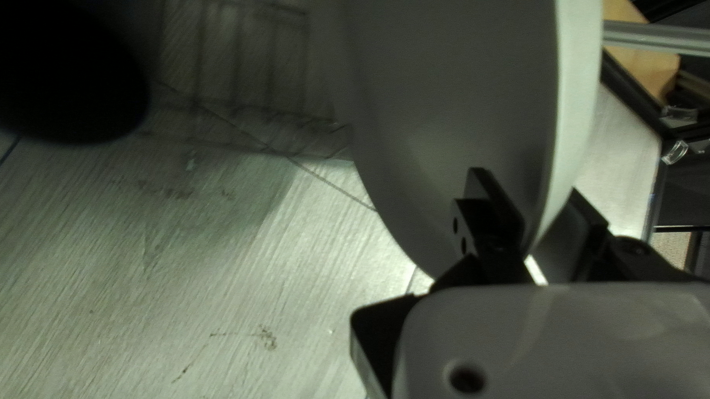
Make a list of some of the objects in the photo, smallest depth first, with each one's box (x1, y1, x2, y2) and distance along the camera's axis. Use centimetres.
black round object: [0, 0, 149, 143]; 25.8 cm
clear plastic piece: [660, 106, 698, 128]; 53.4 cm
clear plastic piece: [661, 140, 689, 165]; 55.6 cm

